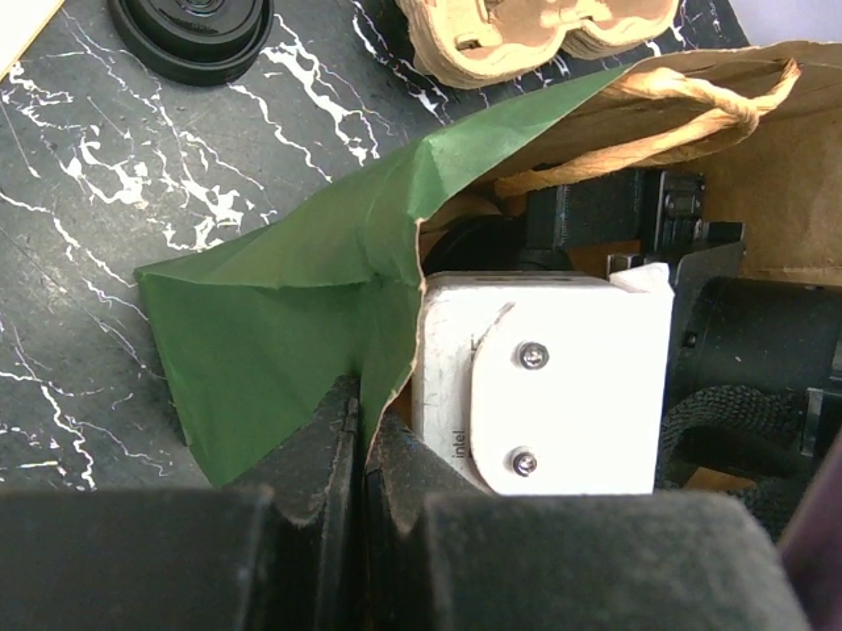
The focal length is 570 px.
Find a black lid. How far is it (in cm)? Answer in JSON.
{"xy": [195, 38], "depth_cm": 30.0}
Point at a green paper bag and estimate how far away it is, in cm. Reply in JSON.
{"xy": [283, 309], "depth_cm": 14.8}
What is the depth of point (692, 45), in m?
0.509
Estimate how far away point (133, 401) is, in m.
0.322
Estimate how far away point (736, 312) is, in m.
0.148
